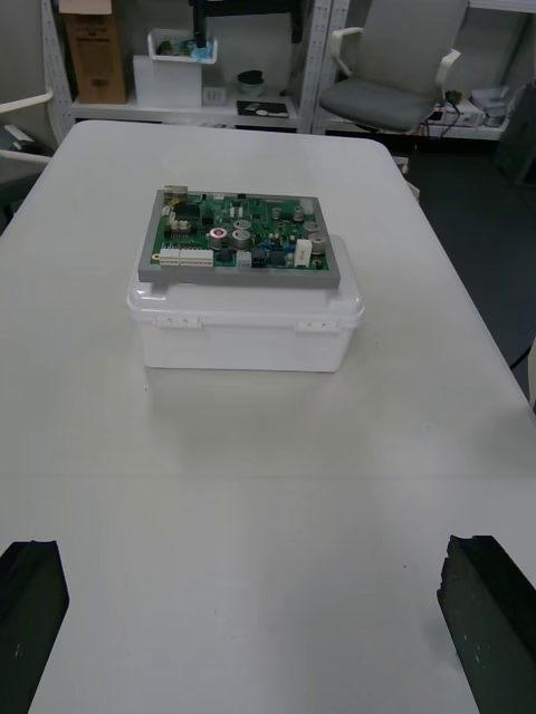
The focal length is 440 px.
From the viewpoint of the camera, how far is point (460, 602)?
0.10 metres

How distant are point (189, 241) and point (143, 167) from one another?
1.772ft

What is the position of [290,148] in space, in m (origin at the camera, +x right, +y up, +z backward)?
(0.063, 0.487, -1.027)

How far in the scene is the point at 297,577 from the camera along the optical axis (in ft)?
1.24

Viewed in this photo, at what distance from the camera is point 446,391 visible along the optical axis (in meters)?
0.55

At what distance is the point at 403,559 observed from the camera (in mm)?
398

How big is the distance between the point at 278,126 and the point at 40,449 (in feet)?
8.52

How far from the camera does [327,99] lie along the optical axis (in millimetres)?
2084

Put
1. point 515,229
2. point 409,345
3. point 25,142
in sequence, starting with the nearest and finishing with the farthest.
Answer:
point 409,345
point 25,142
point 515,229

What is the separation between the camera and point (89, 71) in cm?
231.0

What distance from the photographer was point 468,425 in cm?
51.3

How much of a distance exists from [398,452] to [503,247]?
205.6 cm

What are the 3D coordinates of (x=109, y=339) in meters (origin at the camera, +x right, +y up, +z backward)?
(-0.195, 0.020, -0.554)

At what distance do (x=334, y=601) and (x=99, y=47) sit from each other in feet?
9.02

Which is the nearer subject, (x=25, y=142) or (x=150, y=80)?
(x=25, y=142)

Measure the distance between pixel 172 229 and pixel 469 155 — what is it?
308.5 centimetres

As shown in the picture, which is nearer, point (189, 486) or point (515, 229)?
point (189, 486)

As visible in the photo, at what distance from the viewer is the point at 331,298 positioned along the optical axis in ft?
1.50

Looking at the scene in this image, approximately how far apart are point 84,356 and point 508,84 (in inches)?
130.38

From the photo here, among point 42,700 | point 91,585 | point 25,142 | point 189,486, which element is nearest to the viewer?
point 42,700

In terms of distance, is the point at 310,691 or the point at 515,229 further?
the point at 515,229

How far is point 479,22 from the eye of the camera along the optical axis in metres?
2.55

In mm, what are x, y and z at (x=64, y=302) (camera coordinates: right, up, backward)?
(-271, 71, -591)
